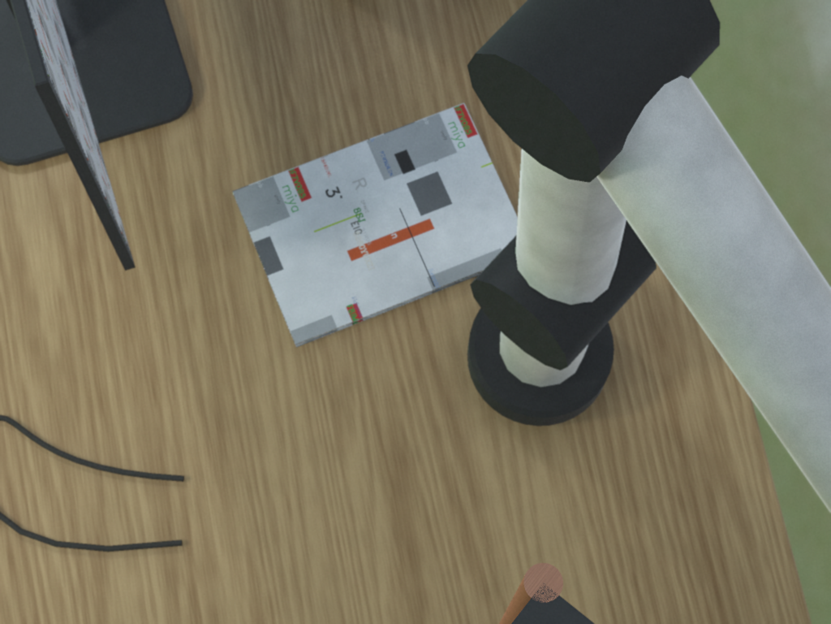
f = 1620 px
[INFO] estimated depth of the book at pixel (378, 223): 1.29 m
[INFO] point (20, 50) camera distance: 1.33 m
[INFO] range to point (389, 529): 1.22 m
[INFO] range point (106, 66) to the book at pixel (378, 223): 0.26 m
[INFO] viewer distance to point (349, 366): 1.26 m
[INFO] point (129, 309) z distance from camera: 1.27 m
